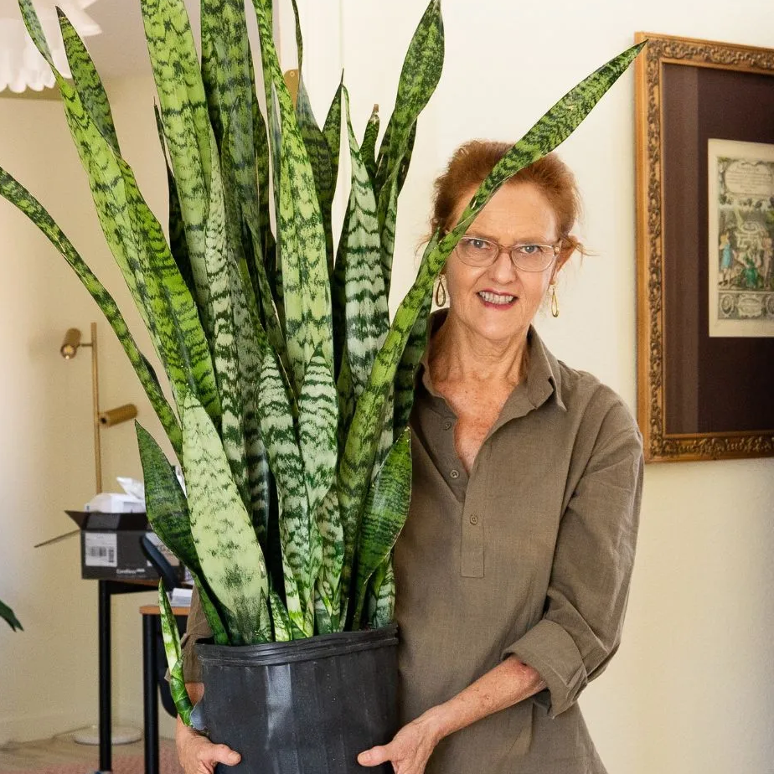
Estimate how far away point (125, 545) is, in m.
4.152
